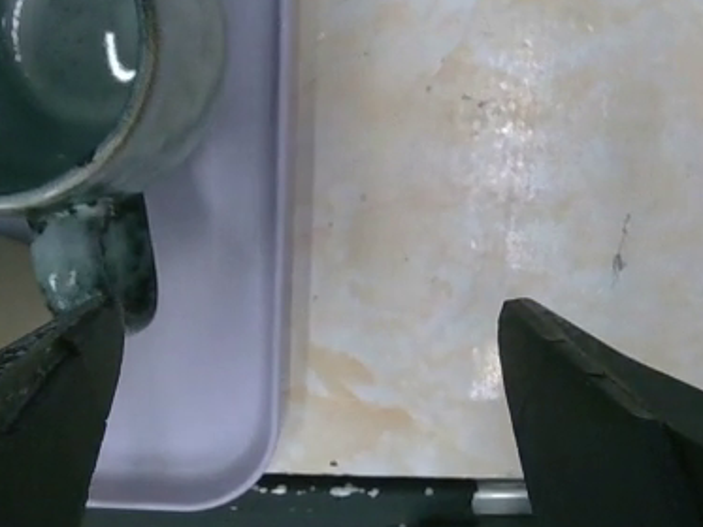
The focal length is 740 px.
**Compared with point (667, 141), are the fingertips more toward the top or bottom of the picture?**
bottom

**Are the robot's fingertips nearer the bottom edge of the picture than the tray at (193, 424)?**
no

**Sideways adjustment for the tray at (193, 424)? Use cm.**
4.6cm left

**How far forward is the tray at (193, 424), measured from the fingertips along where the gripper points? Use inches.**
1.4in

